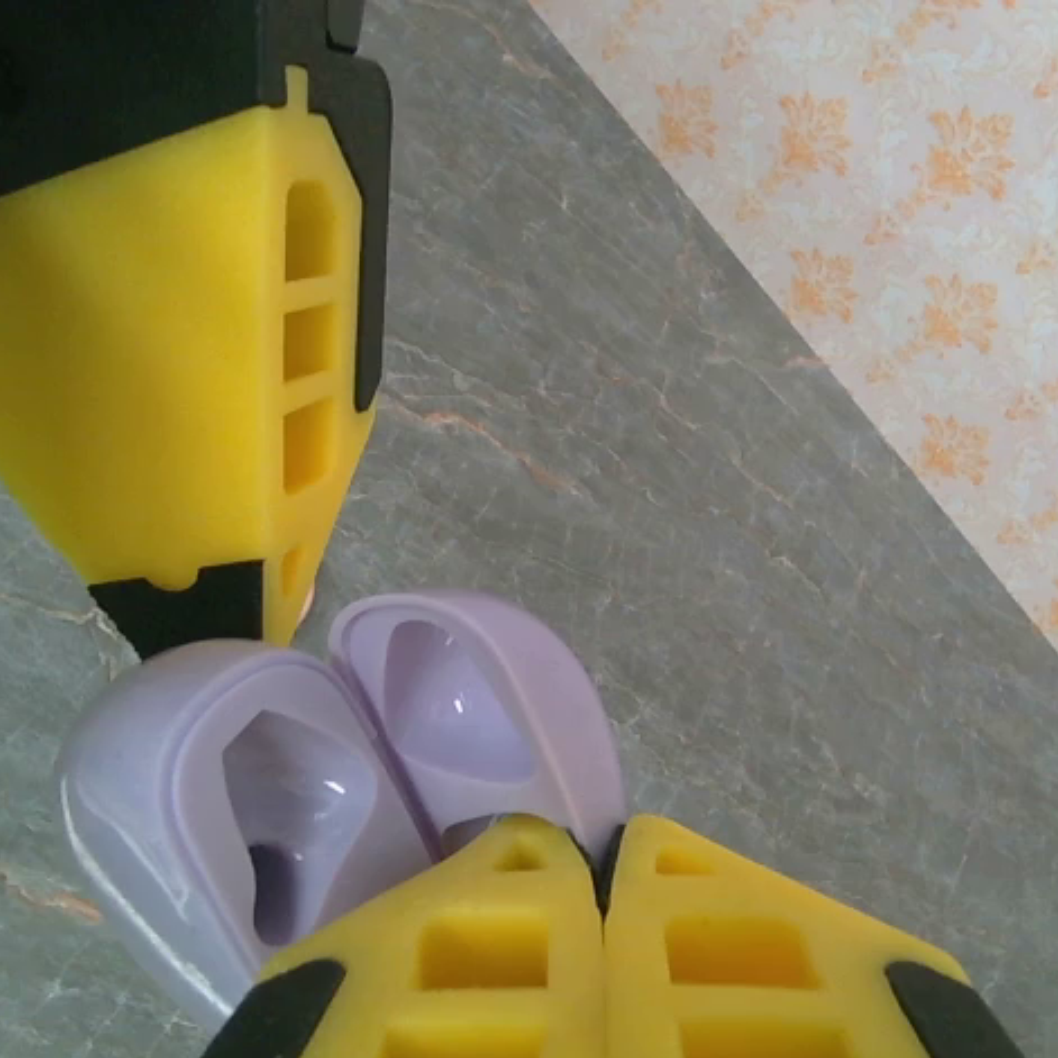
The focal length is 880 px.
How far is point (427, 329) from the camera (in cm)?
46.9
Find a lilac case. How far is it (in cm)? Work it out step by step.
Position in the image: (254, 787)
Edges: (93, 883), (580, 666)
Size in the image = sqrt((580 - 93)**2 + (883 - 666)**2) = 533 px
Actual size ~ 4.7 cm
Depth = focal length * actual size / size in the image = 880 * 4.7 / 533 = 7.8 cm
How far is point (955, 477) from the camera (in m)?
0.60
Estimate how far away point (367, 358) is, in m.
0.11
